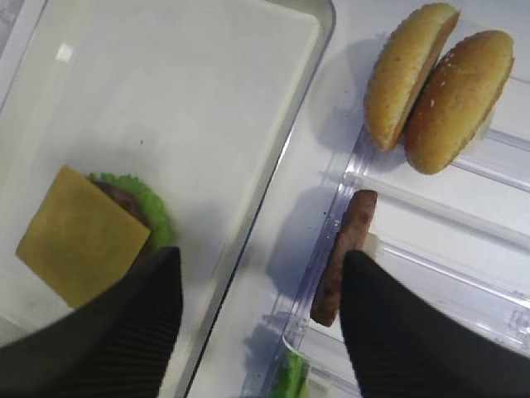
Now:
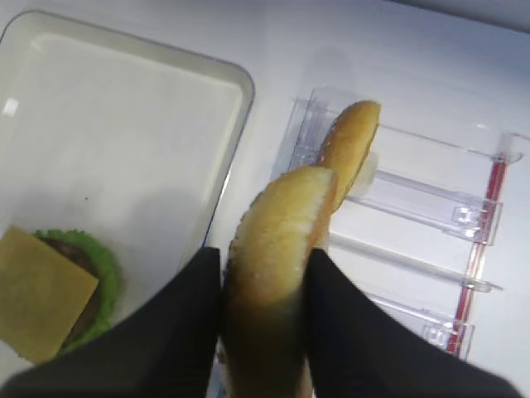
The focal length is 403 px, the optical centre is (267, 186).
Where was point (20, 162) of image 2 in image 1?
[74, 101]
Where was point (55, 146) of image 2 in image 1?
[109, 85]
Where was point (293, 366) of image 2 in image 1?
moved
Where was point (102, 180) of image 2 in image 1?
[157, 124]
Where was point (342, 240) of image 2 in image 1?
[425, 207]
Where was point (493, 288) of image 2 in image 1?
out of view
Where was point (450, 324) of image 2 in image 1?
out of view
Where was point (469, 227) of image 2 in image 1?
out of view
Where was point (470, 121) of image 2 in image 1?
out of view
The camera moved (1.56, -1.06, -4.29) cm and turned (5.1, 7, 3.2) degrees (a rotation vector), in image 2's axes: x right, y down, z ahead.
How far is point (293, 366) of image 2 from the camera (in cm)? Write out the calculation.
Match in image 1: it moved, so can't triangulate
Depth ≈ 10.5 cm
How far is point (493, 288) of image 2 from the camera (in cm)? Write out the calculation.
Match in image 1: out of view, so can't triangulate
Depth ≈ 34.2 cm
